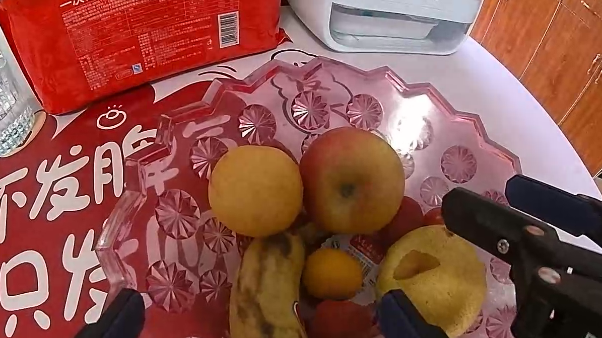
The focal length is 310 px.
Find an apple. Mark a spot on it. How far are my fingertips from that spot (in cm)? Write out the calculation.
Where the fingertips would meet: at (257, 289), depth ≈ 13.1 cm
Apple: at (353, 177), depth ≈ 16.7 cm
Ahead = object depth - fingertip depth = 16.7 - 13.1 = 3.6 cm
Right of the fingertips ≈ 5.4 cm
Down from the fingertips ≈ -5.2 cm
Distance = √(ahead² + right² + down²) = √(3.6² + 5.4² + (-5.2)²) = 8.3 cm
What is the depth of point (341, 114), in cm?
22.4
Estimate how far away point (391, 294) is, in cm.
10.3
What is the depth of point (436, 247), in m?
0.15
